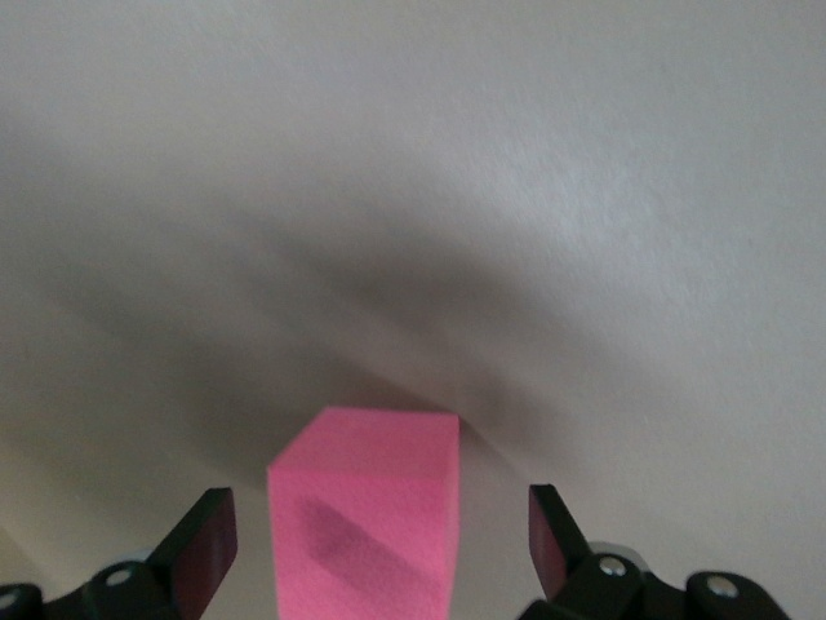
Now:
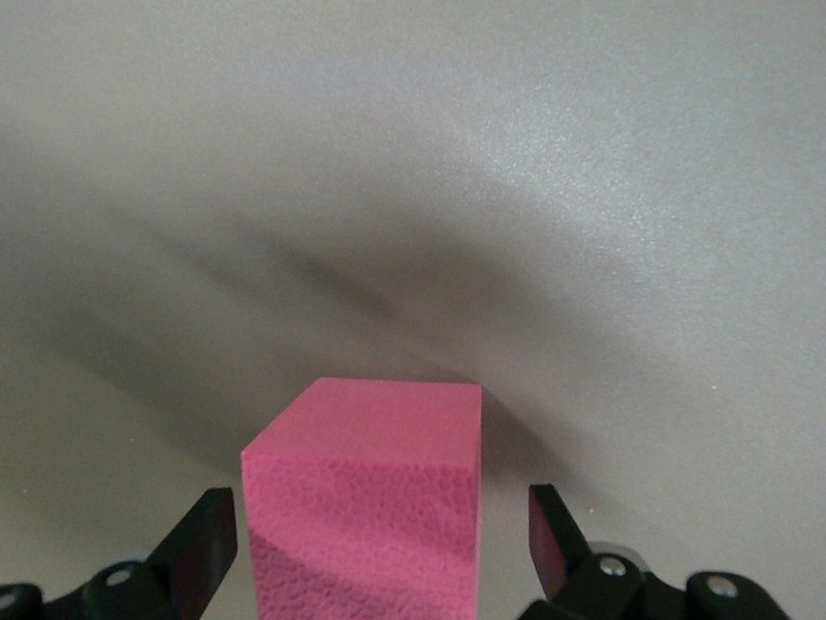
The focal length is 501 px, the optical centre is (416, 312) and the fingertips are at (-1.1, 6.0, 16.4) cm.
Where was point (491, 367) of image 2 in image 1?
[488, 376]
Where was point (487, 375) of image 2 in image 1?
[484, 382]
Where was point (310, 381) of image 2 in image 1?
[318, 409]
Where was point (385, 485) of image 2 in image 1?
[379, 498]
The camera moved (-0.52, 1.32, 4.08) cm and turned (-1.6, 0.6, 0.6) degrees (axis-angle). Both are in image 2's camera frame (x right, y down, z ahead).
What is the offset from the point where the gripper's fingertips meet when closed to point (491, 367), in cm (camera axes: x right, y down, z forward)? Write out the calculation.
In image 1: (488, 376)
Lens distortion: small
Corrected for the turn = (488, 376) rotated by (1.6, -0.6, -0.6) degrees = (483, 361)
Parallax in x = 483 − 491 = -8 px, too small to triangulate
Estimated depth ≈ 17.2 cm
Right of the camera = (x − centre x) × depth ÷ focal length = (491 − 416) × 17.2 ÷ 501 = 2.6 cm
Down from the camera = (y − centre y) × depth ÷ focal length = (367 − 312) × 17.2 ÷ 501 = 1.9 cm
Offset = (right, down, depth) − fingertips = (2.6, 1.9, 17.2) − (-1.1, 6.0, 16.4) = (3.7, -4.1, 0.8) cm
Between the fingers? no
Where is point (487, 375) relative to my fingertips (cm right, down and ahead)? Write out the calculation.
In image 1: (484, 382)
Lens distortion: small
Corrected for the turn = (484, 382) rotated by (1.6, -0.6, -0.6) degrees = (479, 367)
Parallax in x = 479 − 487 = -8 px, too small to triangulate
Estimated depth ≈ 17.3 cm
Right of the camera = (x − centre x) × depth ÷ focal length = (487 − 416) × 17.3 ÷ 501 = 2.5 cm
Down from the camera = (y − centre y) × depth ÷ focal length = (375 − 312) × 17.3 ÷ 501 = 2.2 cm
Offset = (right, down, depth) − fingertips = (2.5, 2.2, 17.3) − (-1.1, 6.0, 16.4) = (3.6, -3.8, 0.9) cm
Between the fingers? no
